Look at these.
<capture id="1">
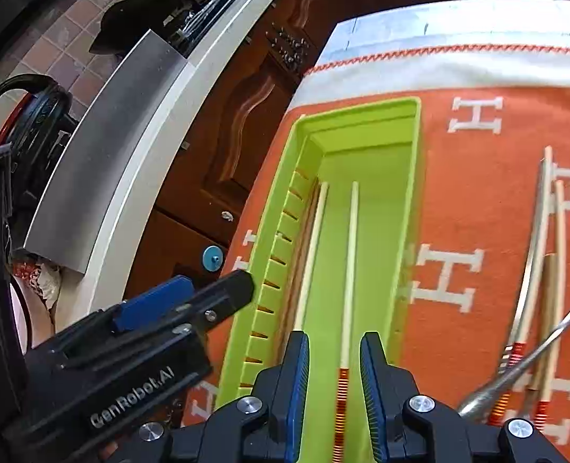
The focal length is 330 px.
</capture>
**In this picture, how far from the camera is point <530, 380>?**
137mm

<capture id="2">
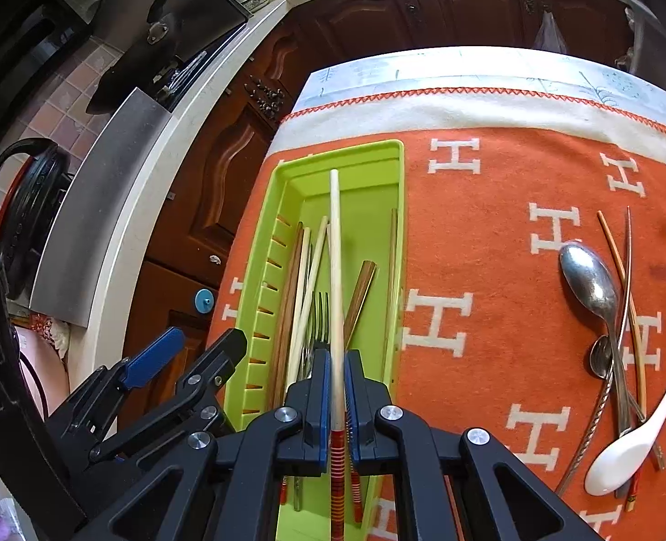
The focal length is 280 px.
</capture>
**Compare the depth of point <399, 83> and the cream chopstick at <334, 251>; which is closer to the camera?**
The cream chopstick at <334, 251>

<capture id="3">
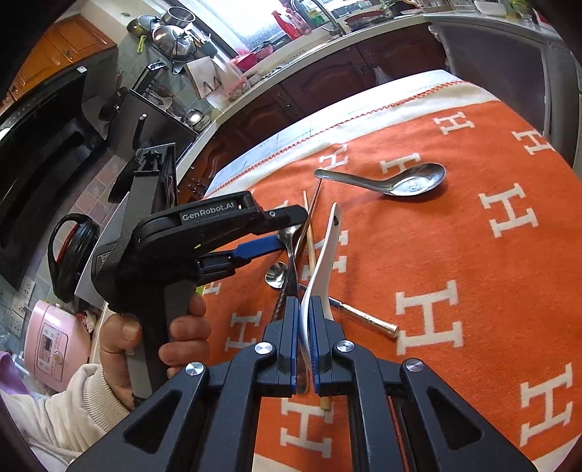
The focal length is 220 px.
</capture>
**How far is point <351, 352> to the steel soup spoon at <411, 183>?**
173mm

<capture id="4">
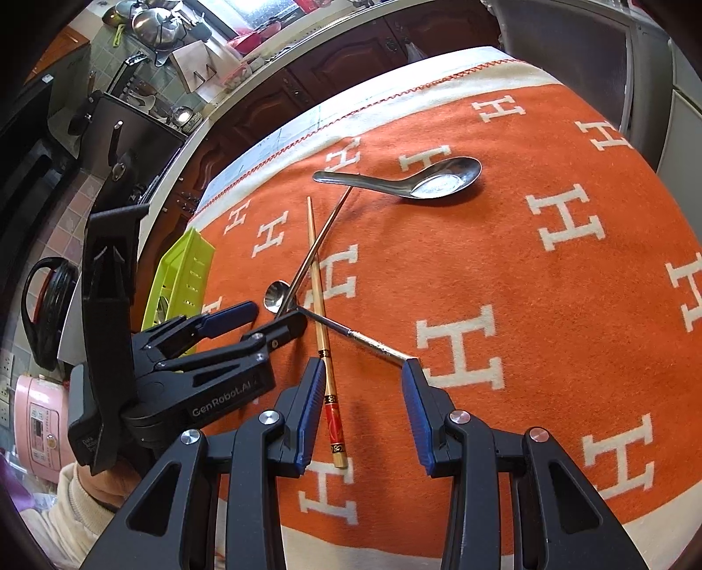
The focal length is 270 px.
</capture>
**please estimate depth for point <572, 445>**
88mm

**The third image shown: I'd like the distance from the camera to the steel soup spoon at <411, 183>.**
187mm

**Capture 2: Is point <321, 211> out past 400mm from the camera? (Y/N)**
N

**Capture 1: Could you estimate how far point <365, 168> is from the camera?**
279mm

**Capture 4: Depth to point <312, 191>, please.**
265mm

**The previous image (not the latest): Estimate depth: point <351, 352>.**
76mm

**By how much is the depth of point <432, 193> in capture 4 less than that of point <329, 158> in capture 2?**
45mm

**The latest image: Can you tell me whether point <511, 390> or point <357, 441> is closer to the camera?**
Point <511, 390>

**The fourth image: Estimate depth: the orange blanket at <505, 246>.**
146mm

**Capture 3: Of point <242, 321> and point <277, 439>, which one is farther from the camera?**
Point <242, 321>

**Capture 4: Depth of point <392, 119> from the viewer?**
255mm

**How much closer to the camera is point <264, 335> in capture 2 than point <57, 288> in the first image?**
196mm

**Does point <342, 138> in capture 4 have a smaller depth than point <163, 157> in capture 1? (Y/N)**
Y

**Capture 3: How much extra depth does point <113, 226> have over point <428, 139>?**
252mm

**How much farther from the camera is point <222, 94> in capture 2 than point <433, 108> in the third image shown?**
176mm

